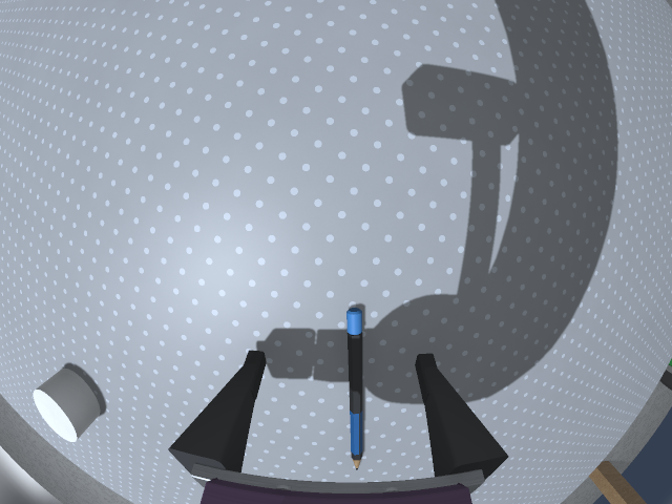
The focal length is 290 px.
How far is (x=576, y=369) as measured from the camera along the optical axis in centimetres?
15.8

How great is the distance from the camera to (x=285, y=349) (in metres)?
0.145

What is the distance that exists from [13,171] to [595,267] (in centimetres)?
42.7

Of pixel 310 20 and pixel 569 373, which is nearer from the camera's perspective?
pixel 310 20

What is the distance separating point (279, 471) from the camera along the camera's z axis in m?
0.165

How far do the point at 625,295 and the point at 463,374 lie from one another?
15.7 cm

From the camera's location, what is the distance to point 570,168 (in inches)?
5.15

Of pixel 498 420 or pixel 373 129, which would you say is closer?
pixel 373 129

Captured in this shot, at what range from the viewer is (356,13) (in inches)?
4.48

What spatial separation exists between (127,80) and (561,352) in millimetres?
322

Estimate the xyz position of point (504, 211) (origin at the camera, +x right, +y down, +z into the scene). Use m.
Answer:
(0.088, -0.021, 0.135)

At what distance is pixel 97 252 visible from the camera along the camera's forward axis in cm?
13.3

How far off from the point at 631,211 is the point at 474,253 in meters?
0.151

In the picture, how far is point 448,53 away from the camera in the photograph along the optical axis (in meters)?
0.119

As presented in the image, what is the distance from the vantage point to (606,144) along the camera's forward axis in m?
0.128

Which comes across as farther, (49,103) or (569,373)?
(569,373)

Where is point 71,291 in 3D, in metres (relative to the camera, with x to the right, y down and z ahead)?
(-0.174, 0.026, 0.137)
